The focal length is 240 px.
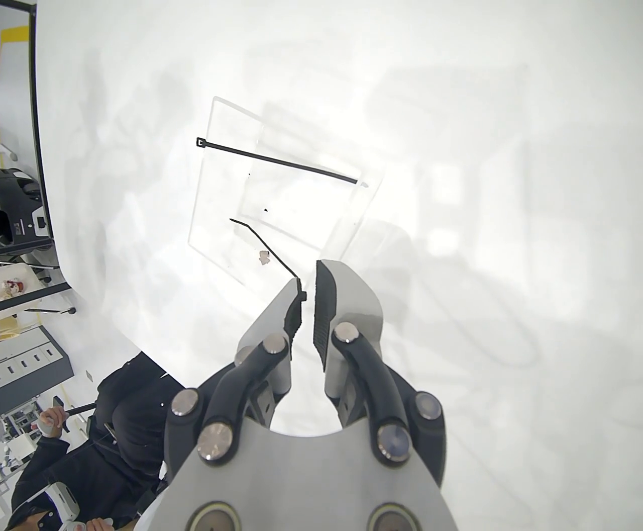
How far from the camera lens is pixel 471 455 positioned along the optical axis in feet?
0.53

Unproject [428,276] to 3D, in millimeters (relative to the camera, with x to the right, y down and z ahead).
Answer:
(69, 8, 142)

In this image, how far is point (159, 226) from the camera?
0.24 metres

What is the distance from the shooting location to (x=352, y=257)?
6.32 inches

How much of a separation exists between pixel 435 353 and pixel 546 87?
15.1cm

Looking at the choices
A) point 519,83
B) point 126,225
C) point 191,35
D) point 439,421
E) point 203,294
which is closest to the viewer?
point 439,421

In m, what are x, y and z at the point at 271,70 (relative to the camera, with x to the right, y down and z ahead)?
(-0.026, -0.122, 0.146)

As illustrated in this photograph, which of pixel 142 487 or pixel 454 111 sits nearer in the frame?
pixel 454 111

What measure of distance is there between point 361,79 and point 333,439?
16.1 centimetres

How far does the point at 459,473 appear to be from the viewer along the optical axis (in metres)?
0.17

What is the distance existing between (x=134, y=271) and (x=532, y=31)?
15.19 inches

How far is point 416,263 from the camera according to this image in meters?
0.14

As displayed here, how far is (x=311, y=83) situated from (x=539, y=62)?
113mm

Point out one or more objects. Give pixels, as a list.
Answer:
- zip tie (270, 250)
- clear tray (226, 211)

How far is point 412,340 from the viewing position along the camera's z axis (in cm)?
15.8

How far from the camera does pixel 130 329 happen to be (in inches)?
13.33

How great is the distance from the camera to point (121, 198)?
0.841ft

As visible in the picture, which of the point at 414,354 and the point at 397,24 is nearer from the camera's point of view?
the point at 397,24
